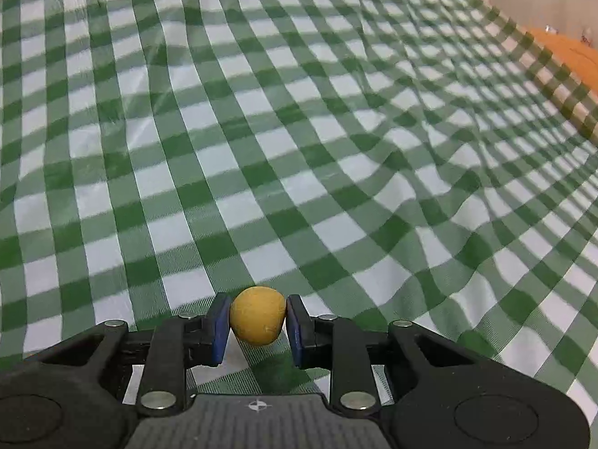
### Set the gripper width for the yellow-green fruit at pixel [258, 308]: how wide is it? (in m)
around 0.021 m

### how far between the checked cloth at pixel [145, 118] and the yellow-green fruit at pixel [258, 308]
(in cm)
around 25.9 cm

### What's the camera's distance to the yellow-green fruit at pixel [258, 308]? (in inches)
around 5.1 in

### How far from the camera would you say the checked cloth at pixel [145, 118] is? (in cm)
around 31.7 cm

